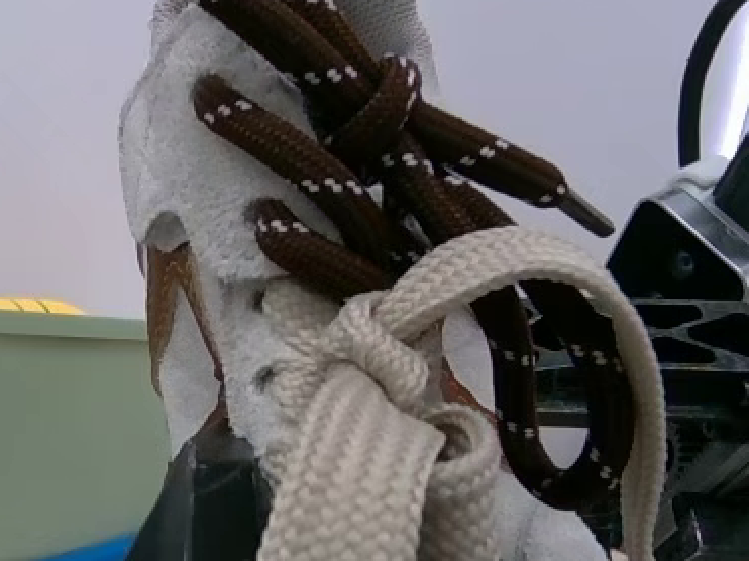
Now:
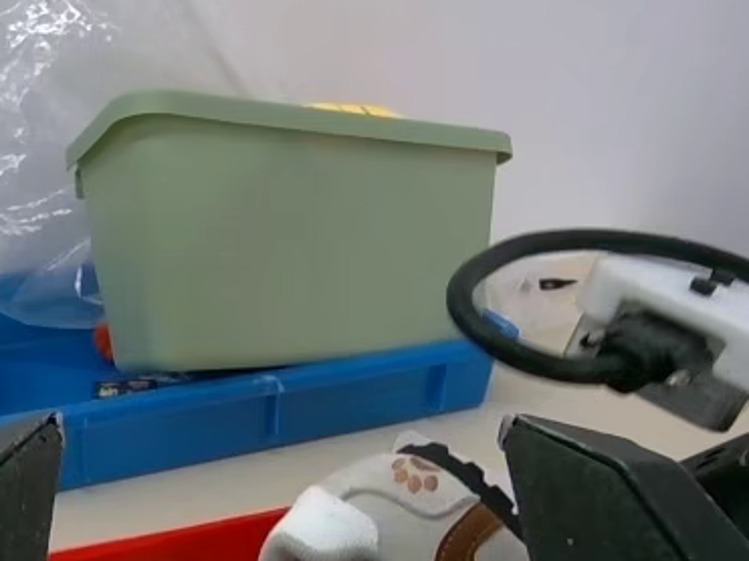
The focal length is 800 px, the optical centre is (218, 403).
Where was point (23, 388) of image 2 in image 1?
out of view
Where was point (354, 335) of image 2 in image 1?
[42, 537]
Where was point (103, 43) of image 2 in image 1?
out of view
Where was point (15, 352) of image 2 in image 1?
out of view
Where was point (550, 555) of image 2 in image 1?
on the gripper
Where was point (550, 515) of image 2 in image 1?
on the gripper
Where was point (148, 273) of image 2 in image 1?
out of view
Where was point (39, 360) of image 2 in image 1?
out of view
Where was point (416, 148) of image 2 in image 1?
[96, 340]
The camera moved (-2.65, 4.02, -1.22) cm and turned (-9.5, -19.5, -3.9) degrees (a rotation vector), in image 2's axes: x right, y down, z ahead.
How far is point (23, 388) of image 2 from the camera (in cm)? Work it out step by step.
In image 1: out of view, so can't triangulate
Estimated depth ≈ 56.8 cm
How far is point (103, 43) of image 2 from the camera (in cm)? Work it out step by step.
In image 1: out of view, so can't triangulate
Estimated depth ≈ 58.3 cm
